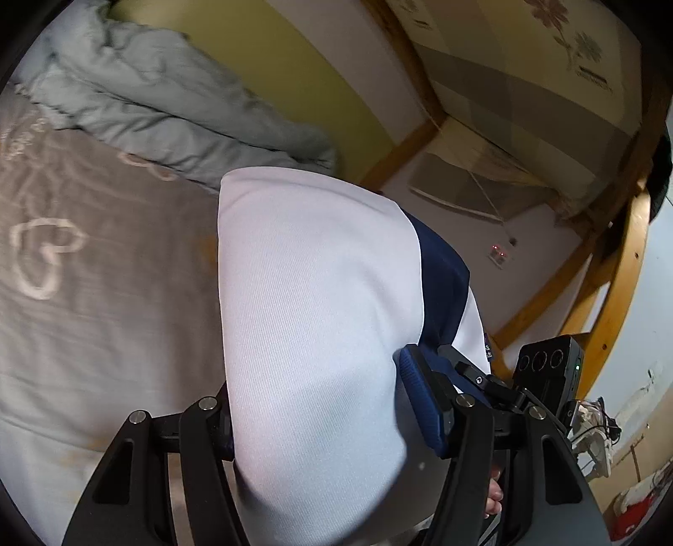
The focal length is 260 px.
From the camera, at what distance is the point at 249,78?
0.67 m

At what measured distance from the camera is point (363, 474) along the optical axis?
0.08m

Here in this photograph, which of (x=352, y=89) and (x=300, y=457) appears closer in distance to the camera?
(x=300, y=457)

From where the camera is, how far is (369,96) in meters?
0.95

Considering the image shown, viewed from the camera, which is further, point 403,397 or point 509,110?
point 509,110

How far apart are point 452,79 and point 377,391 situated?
117.0 centimetres

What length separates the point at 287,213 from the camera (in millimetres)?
117

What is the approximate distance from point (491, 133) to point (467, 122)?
0.561ft

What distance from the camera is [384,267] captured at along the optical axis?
0.12m

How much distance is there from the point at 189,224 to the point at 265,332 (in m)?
0.43

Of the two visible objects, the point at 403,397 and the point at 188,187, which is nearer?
the point at 403,397

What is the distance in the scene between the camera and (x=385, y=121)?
3.601 ft

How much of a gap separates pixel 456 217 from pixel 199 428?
1.27 meters

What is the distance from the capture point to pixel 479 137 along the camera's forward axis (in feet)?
3.25

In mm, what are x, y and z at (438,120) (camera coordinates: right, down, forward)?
(558, -892, 1134)

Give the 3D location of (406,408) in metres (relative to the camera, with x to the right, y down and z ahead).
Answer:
(0.030, 0.054, 0.099)

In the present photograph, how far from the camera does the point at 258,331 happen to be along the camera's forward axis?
0.296 ft
